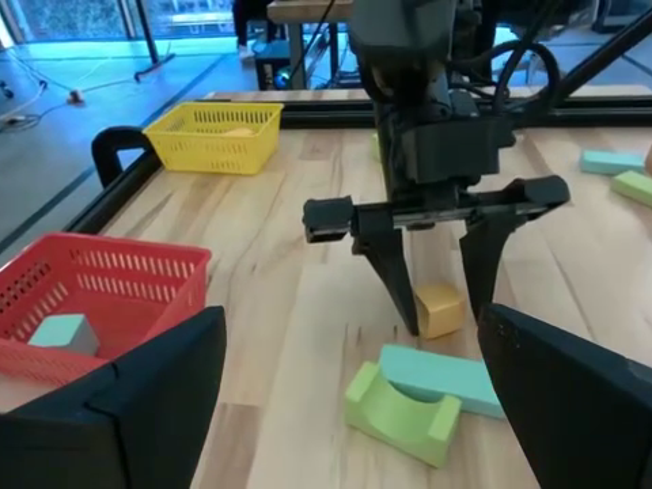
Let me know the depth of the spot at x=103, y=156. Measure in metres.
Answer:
Its depth is about 0.583 m.
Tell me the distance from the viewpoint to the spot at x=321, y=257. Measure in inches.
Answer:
The spot at x=321, y=257 sits about 16.1 in away.
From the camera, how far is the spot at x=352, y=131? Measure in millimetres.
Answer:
651 mm from the camera.
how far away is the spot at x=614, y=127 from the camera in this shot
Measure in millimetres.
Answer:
Estimated at 616 mm.
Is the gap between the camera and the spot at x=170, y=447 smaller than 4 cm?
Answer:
nope
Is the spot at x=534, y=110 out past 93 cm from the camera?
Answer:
nope
